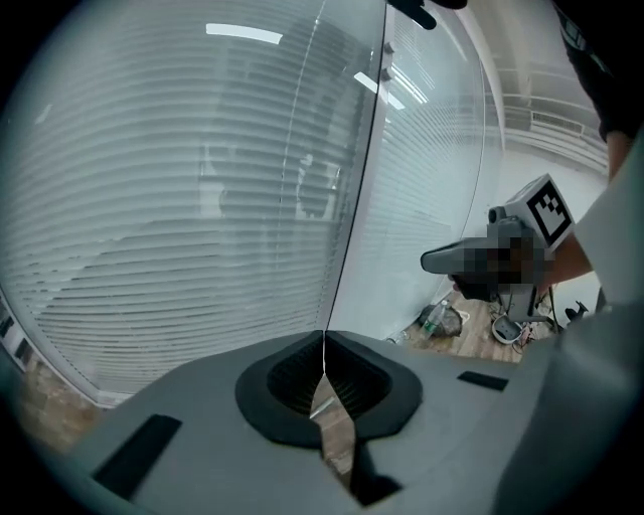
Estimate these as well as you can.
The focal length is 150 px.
How far apart are point (301, 159) and point (409, 277) in real space, point to point? A rough figure will do. Tell me briefly.
That's roughly 68cm.
How far apart are point (324, 261) and point (198, 239) in real space, point to point? A rough figure will do. Tell me briefly.
That's roughly 27cm.
How far apart are point (371, 121) and point (278, 275) in real space, point to point? A rough figure will do. Tell me briefly.
That's roughly 40cm.
How far back from the lens is point (371, 121)? A rough figure will do. Tell me briefly.
I'd say 26cm.
